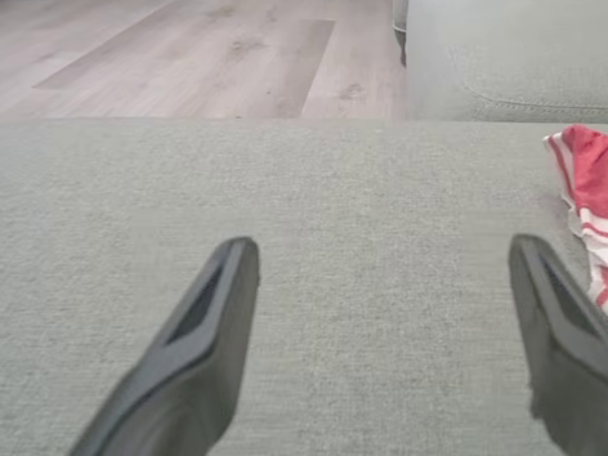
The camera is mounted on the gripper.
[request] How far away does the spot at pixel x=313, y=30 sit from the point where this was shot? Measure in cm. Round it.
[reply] 224
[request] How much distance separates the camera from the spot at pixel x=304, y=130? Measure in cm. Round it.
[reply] 46
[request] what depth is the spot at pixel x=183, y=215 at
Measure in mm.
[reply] 344
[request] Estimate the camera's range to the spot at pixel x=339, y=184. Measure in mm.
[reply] 363
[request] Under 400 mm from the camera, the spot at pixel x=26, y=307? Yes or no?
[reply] yes
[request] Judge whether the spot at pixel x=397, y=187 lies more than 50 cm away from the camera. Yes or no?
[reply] no
